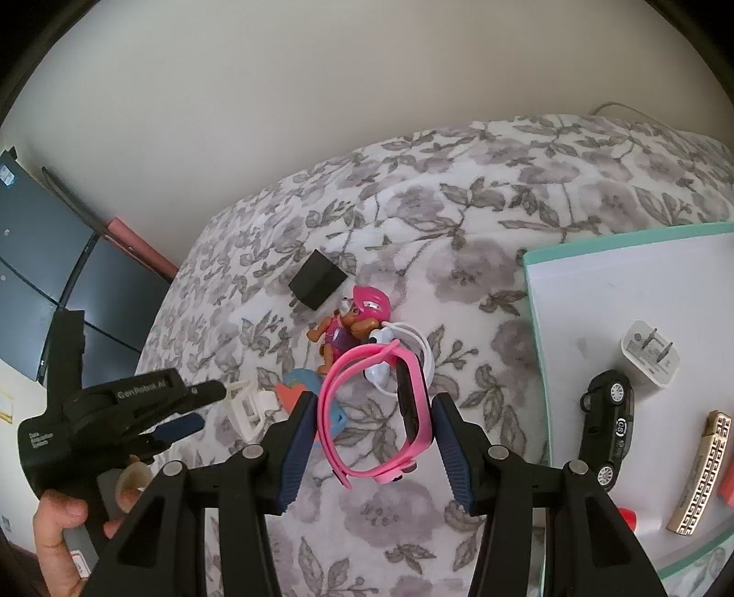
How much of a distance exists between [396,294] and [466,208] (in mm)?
114

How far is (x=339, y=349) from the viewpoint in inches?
9.06

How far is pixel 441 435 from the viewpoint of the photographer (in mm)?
99

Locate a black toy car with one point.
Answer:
(607, 427)

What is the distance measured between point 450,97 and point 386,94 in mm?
102

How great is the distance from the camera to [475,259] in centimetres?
21.9

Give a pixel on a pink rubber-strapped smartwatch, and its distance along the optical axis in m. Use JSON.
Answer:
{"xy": [380, 413], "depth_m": 0.207}

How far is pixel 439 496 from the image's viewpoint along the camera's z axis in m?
0.158

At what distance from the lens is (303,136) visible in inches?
17.94

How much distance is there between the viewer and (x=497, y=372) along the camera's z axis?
17.8cm

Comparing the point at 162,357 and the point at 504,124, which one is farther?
the point at 162,357

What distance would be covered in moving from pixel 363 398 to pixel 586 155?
34.9 centimetres

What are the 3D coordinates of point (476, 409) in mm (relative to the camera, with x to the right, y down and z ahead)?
(70, 57, 174)

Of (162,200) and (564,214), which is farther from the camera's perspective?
(162,200)

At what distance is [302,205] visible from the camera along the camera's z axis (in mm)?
428

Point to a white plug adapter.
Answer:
[648,360]

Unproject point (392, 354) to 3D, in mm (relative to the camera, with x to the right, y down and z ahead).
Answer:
(9, 13, 121)

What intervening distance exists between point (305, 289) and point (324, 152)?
0.371m

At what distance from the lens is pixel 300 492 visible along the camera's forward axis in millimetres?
205

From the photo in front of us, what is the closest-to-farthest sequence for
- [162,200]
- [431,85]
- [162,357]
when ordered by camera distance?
[431,85] → [162,357] → [162,200]
